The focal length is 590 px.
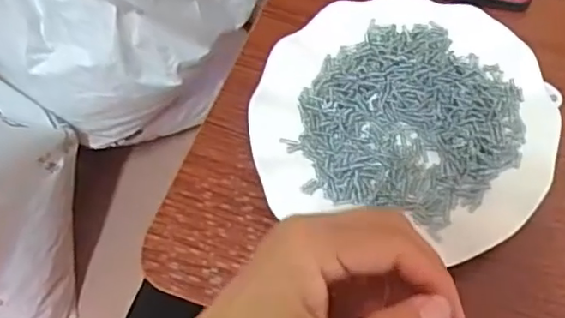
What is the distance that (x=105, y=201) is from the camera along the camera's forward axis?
941 millimetres

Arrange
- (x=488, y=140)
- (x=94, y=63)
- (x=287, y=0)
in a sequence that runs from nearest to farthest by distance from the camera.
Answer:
(x=488, y=140), (x=287, y=0), (x=94, y=63)

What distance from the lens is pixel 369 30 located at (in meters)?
0.399

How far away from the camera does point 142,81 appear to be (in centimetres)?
75.5

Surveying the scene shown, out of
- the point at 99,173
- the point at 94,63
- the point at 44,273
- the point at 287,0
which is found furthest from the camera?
the point at 99,173

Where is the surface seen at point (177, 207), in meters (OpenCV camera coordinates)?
(-0.064, 0.029, 0.379)

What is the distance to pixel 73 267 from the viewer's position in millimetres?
863

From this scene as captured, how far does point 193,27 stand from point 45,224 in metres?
0.305

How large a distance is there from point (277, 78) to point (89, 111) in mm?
502

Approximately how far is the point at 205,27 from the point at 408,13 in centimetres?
39.8

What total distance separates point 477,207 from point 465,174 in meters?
0.024

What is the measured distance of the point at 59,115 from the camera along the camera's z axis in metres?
0.796

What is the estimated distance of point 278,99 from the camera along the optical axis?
1.253 ft

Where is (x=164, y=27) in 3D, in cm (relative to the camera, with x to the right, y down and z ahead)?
(-13.8, -15.6, 71.4)

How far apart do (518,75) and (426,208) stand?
0.109 metres

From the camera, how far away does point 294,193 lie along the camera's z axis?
352mm

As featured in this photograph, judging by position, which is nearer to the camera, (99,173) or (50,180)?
(50,180)

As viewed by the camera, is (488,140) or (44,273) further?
(44,273)

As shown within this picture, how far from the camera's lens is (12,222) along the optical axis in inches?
29.23

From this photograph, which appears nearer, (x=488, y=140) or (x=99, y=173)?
(x=488, y=140)

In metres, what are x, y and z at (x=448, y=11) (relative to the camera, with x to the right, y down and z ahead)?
(0.115, -0.102, 0.395)

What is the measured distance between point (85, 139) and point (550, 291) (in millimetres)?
662

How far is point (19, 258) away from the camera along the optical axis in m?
0.771
